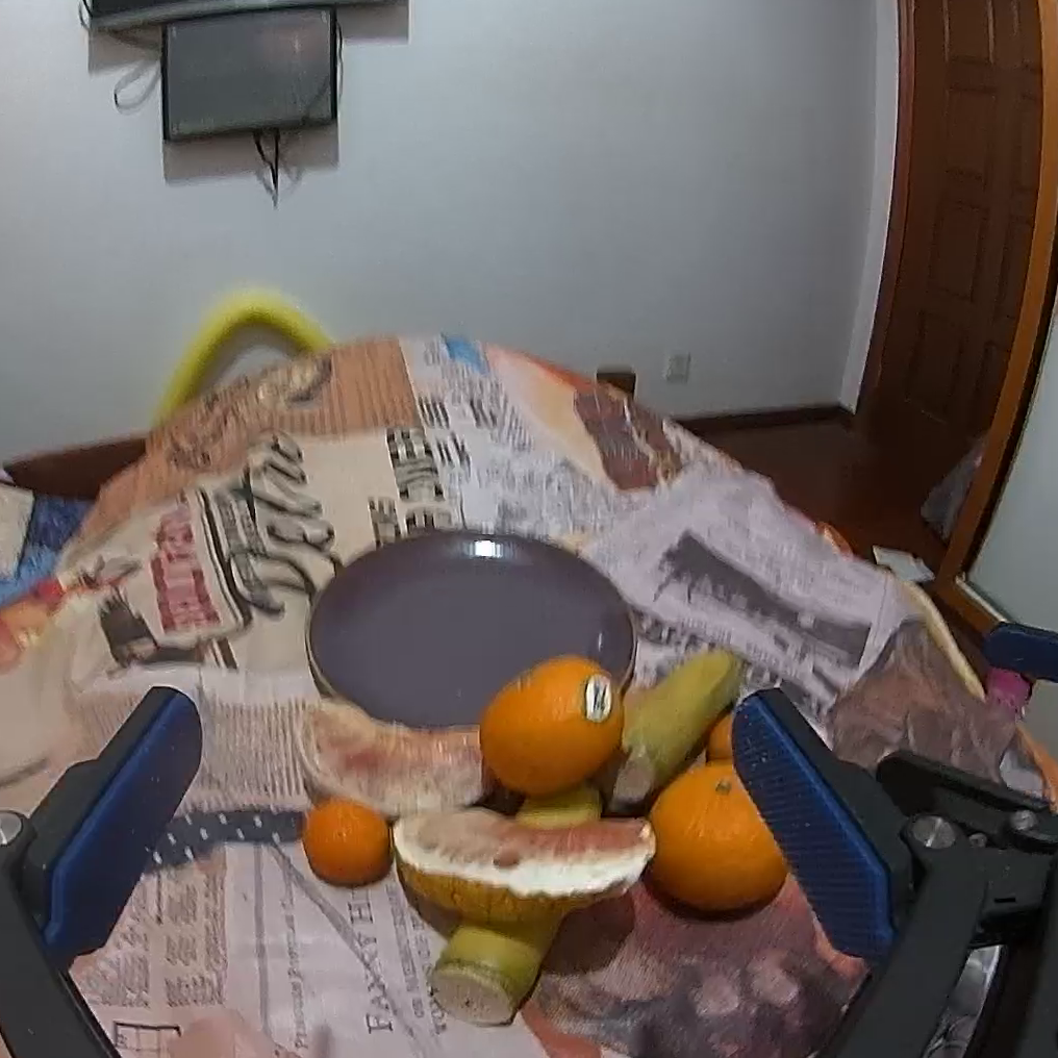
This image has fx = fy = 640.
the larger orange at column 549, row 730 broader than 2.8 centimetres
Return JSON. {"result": true}
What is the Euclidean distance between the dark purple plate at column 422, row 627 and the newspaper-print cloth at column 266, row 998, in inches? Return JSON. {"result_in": 9.6}
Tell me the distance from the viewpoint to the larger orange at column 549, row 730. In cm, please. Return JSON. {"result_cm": 23.7}
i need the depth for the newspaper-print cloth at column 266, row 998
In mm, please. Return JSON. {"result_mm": 182}
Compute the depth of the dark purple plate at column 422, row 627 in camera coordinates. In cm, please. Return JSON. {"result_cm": 39.3}
